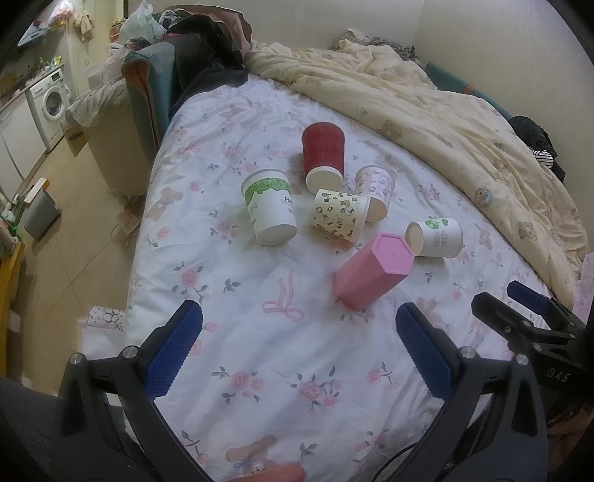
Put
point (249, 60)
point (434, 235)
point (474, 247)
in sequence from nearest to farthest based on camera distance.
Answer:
point (434, 235) < point (474, 247) < point (249, 60)

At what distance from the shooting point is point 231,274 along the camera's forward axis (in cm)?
26.9

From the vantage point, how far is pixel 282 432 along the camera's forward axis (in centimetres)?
16.4

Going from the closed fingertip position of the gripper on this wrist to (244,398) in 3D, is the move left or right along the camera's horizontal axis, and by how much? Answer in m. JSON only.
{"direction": "left", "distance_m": 0.054}

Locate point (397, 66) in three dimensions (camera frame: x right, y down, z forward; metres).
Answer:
(0.524, -0.912, 0.876)

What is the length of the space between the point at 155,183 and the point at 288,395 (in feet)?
1.23

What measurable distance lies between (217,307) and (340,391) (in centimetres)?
16.6

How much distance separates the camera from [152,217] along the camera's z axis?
282 millimetres

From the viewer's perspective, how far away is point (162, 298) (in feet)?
0.72

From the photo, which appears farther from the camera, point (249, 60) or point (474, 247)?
point (249, 60)

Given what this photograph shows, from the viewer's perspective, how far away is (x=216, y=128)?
440 millimetres

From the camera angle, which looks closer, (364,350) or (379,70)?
(364,350)

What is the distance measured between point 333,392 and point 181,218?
289 mm

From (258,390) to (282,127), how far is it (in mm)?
506

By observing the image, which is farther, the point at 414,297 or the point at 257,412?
the point at 414,297

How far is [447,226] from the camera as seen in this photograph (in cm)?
30.4

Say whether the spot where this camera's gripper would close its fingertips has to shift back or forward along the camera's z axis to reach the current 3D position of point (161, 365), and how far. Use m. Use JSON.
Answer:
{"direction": "back", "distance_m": 0.066}

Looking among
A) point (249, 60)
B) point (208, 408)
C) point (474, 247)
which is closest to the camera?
point (208, 408)

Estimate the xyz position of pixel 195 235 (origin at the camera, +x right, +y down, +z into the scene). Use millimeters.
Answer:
(-137, -4, 280)

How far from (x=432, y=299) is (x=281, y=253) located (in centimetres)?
23.6

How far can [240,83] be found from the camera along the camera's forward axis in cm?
65.8

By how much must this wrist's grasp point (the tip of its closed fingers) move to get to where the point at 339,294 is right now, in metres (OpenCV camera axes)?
(0.050, 0.035, 0.145)

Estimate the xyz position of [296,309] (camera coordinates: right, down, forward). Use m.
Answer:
(-0.002, 0.084, 0.259)

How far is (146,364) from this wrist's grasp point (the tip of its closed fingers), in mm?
91

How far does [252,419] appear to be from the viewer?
16.8cm

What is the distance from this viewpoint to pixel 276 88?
667mm

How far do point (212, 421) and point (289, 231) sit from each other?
23.8 cm
